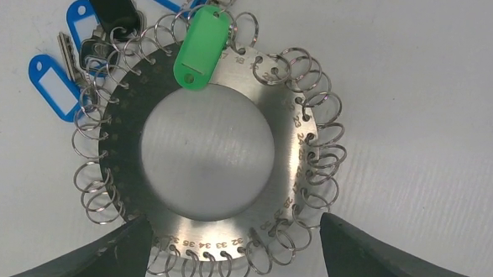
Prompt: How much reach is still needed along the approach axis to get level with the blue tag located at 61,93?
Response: 3.8 inches

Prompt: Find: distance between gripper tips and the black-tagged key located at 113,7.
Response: 6.1 inches

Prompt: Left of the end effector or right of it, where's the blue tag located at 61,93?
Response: left

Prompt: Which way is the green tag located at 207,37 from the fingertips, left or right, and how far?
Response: left 0.7 inches

